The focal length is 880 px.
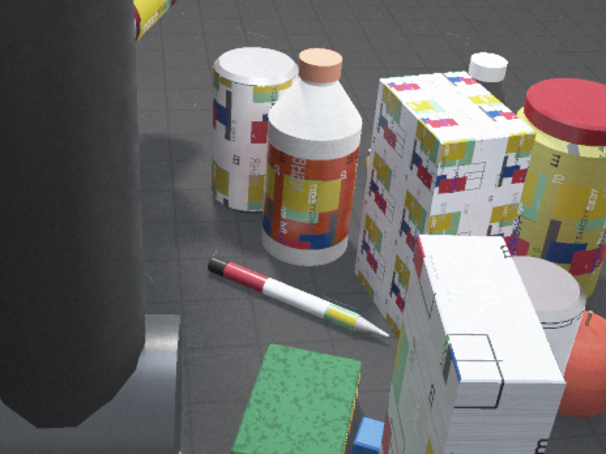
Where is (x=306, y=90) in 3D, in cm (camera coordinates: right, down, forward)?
(0.2, -9.5, 60.7)

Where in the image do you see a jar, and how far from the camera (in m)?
(575, 174), 0.577 m

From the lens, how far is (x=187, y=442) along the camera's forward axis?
0.52m

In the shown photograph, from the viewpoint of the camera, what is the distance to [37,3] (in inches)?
10.13

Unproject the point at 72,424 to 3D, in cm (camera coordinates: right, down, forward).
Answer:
(-9.5, 8.1, 36.3)

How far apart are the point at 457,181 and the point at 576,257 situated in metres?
0.14

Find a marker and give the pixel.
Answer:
(291, 296)

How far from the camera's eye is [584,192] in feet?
1.91

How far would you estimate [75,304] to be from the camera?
328mm

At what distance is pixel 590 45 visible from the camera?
1.09 m

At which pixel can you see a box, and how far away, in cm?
[461,420], 32.2 cm

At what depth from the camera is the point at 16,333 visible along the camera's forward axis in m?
0.33

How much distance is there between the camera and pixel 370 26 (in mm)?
1088

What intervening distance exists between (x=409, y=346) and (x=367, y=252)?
24.2 centimetres

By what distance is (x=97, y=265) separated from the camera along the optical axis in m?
0.32
